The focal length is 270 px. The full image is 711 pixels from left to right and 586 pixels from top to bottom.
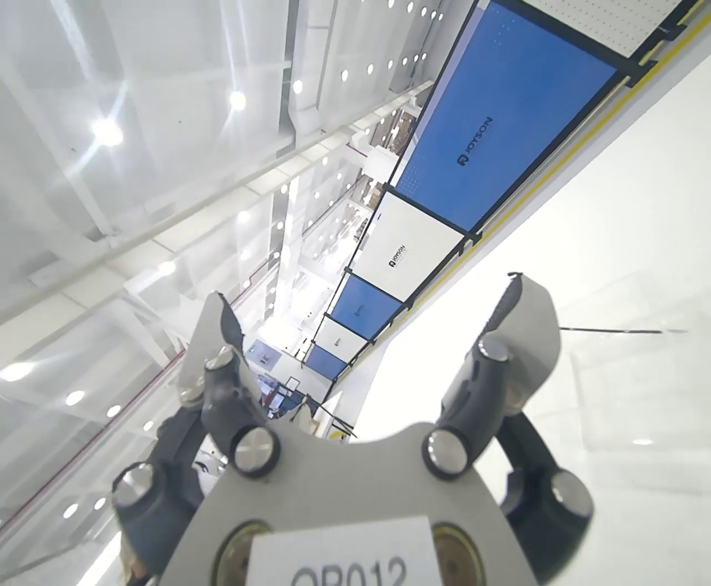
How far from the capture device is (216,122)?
405.8cm

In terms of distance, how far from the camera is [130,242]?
13.219 feet

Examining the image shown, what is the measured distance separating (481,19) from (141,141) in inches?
165.76

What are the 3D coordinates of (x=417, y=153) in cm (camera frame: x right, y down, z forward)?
(51.2, -111.9, 219.6)

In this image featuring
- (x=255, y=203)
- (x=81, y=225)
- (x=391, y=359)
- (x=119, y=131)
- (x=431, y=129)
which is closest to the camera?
(x=391, y=359)

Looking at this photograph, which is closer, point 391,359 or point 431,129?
point 391,359

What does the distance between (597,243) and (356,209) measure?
6246mm

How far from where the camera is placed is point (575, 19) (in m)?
1.385

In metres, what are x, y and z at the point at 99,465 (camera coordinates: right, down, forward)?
(-4.435, 3.130, 4.156)

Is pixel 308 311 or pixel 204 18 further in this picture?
pixel 308 311

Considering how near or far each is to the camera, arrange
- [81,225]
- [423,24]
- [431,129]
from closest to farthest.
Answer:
[431,129], [81,225], [423,24]

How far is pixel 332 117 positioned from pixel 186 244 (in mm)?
4233

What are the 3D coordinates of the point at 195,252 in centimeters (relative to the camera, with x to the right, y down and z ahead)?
(-300.0, -52.9, 453.2)

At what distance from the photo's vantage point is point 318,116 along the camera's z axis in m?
5.606

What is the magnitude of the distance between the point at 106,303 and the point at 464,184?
498.3 cm

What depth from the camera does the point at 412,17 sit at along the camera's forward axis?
5.577 m

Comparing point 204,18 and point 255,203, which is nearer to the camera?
point 204,18

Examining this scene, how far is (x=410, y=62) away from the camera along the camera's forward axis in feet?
20.686

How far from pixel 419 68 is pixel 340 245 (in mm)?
5117

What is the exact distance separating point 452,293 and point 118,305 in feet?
17.070

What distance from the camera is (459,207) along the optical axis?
2375mm

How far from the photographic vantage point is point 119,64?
109.98 inches

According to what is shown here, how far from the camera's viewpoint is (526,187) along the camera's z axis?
2.046 metres
